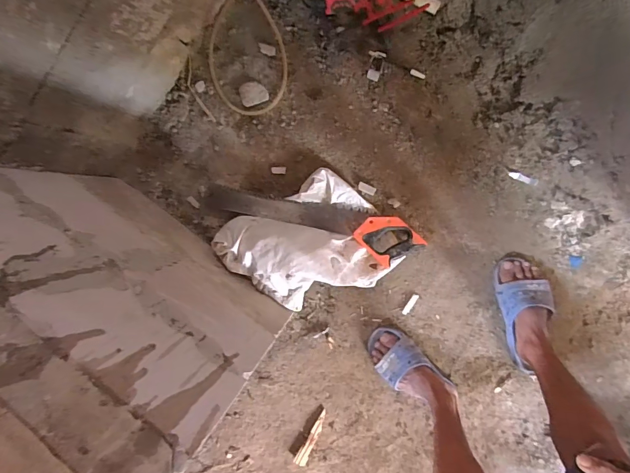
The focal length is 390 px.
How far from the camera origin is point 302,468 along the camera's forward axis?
1122 mm

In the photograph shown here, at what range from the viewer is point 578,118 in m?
0.924

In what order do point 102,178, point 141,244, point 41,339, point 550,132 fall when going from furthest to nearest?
point 102,178
point 550,132
point 141,244
point 41,339

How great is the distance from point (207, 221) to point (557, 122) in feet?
3.003

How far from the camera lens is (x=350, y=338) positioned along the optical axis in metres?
1.053

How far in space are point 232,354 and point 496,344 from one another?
0.679 metres

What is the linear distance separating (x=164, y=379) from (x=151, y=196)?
27.59 inches

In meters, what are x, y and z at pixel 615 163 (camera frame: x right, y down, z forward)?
(0.696, -0.169, 0.914)

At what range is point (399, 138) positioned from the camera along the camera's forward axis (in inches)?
39.18

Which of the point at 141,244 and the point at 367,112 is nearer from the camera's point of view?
the point at 141,244

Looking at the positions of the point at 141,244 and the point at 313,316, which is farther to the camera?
the point at 313,316

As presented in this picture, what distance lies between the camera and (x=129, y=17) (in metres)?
0.783

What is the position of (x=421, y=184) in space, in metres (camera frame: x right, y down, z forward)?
(0.269, -0.132, 1.002)

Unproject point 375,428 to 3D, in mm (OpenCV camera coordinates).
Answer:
(165, 519, 1070)

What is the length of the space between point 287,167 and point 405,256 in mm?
383

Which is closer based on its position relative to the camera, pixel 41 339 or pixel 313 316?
pixel 41 339

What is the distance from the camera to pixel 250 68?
1.022 metres

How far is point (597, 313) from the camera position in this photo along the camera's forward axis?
0.955 m

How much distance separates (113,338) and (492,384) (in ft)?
2.952

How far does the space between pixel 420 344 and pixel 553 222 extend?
43.9 cm

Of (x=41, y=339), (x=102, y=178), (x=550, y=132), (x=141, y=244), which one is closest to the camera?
(x=41, y=339)

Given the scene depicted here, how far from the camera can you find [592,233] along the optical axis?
36.73 inches

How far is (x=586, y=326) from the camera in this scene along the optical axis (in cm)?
96.5
